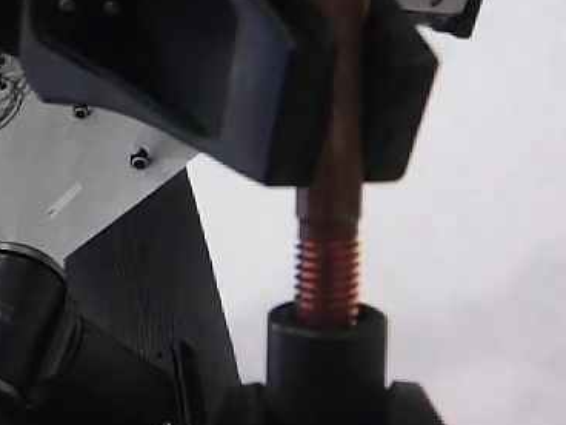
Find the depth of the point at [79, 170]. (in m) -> 2.911 metres
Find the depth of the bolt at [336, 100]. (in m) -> 0.104 metres
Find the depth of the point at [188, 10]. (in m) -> 0.121 metres
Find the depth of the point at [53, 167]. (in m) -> 3.080 metres
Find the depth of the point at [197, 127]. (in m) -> 0.123 metres
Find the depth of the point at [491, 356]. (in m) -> 0.399 metres
